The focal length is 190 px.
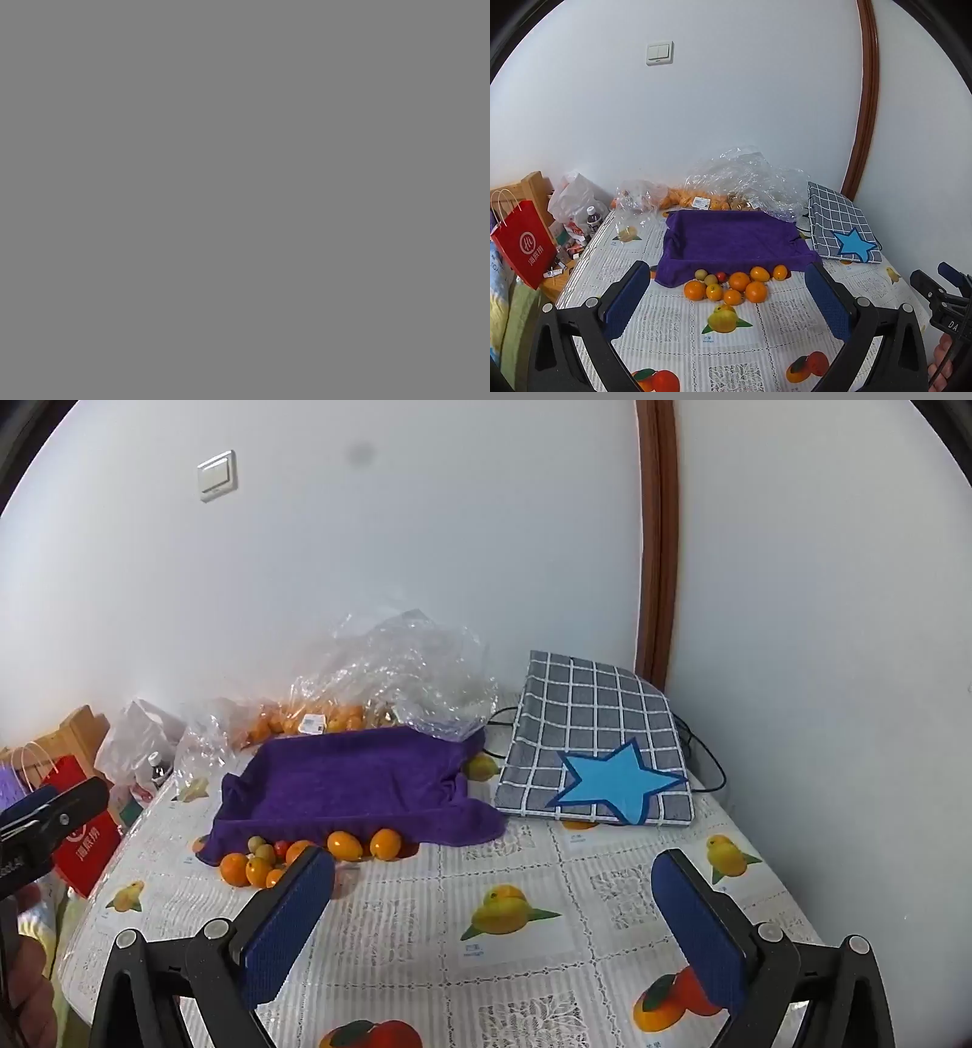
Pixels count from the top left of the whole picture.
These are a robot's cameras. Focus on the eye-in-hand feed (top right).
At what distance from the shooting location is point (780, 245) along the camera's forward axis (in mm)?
474

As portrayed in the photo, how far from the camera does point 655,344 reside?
22.7 cm

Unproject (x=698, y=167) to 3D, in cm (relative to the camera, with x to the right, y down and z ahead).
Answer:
(-10.6, -14.9, 63.8)

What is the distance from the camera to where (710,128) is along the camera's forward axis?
58.5cm

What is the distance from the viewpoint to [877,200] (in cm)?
57.1

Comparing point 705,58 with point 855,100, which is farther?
point 855,100

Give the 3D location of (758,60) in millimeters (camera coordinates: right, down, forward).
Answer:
(101, -493, 463)

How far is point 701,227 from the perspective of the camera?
1.727 feet

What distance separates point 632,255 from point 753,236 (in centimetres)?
32.2

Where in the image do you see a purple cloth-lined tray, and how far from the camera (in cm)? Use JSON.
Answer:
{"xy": [731, 239], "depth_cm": 49.2}

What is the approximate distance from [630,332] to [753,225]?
1.419ft

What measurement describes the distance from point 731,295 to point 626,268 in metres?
0.243

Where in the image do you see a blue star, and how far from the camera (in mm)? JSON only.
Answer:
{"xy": [855, 245], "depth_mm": 453}

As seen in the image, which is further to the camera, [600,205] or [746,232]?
[600,205]

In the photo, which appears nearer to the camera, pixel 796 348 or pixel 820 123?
pixel 796 348

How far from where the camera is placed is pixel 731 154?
2.087 feet

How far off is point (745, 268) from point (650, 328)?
23.0 cm

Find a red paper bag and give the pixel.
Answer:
[523, 245]

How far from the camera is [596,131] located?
20.71 inches

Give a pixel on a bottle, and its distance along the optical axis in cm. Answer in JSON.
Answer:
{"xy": [594, 221], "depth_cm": 50.3}

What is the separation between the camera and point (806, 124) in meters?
0.598
